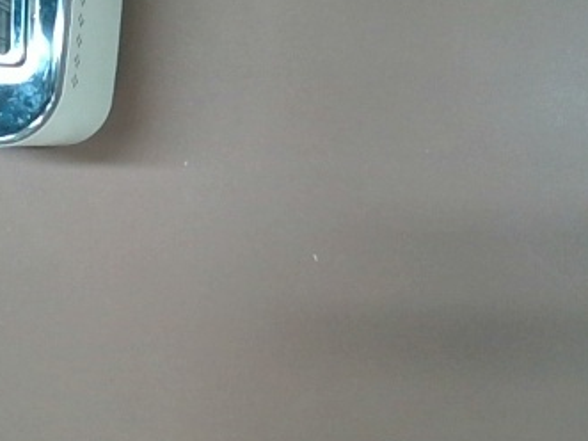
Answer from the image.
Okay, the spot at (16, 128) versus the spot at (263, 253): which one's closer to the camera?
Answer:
The spot at (16, 128)
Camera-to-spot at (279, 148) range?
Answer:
Approx. 0.60 m
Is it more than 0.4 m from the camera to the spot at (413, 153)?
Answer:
Yes
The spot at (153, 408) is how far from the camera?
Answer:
Approx. 0.62 m
